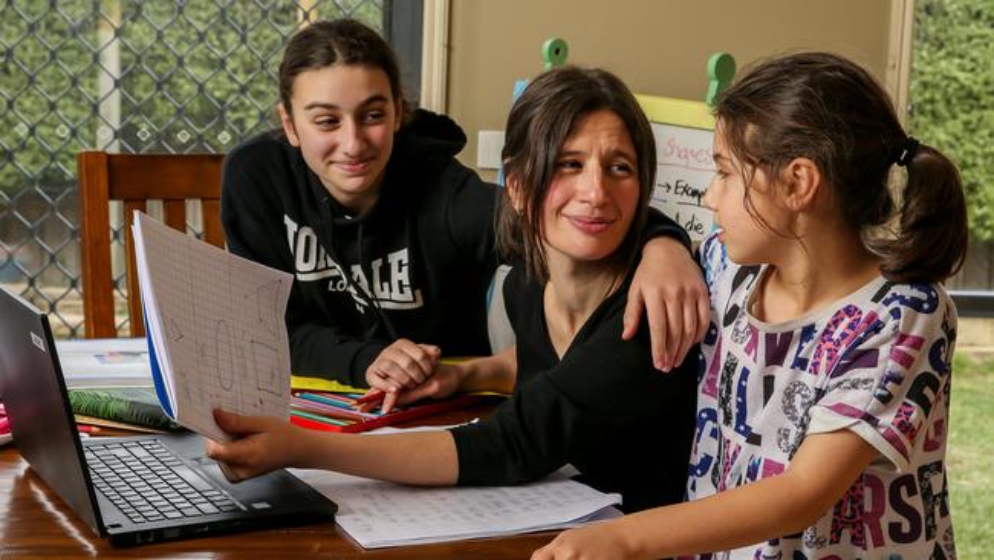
(1) As seen in the photo, which lies farther from the camera: the black hoodie near (376, 248) or the paper with printed numbers near (456, 510)? Reply in plain English.
Solution: The black hoodie is the more distant one.
(2) Please estimate the real-world length of the paper with printed numbers near (456, 510), taking its longest visible dimension. Round it. Reply in plain English.
Solution: 0.3 metres, roughly.
(3) Where along the depth axis is the graph paper with drawing near (211, 328), counting from the camera? Round it. Reply in plain English.
Solution: That's 2.0 metres.
(4) How far would I have to move to get from the paper with printed numbers near (456, 510) to the laptop keyboard near (152, 482) in a straight line? Round it. Reply in plain English.
Solution: The distance is about 0.3 metres.
